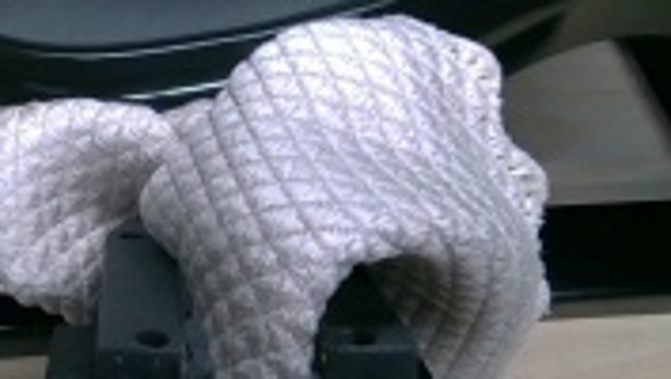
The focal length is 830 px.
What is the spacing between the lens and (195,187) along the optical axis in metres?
0.09

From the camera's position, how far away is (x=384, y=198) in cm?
8.7

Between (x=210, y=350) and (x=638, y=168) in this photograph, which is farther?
(x=638, y=168)

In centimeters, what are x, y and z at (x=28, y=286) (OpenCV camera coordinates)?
(-3.7, 1.2, 9.4)

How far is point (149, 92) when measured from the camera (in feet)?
0.33

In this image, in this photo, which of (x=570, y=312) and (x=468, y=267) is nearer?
(x=468, y=267)

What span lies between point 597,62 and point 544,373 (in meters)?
0.12

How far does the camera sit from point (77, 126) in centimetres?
9.4

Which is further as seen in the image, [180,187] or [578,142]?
[578,142]

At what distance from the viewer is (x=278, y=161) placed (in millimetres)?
87

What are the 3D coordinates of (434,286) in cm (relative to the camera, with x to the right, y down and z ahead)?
(1.0, 1.1, 9.5)

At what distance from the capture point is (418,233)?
8.8 cm

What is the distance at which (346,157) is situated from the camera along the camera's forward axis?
8.8 centimetres

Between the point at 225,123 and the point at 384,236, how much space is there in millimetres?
20

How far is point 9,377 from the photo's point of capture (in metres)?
0.18

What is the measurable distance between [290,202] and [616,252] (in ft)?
0.59

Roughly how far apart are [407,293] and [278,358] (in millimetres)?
20

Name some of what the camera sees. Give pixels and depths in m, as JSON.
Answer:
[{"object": "cloth", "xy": [293, 244], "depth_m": 0.083}]
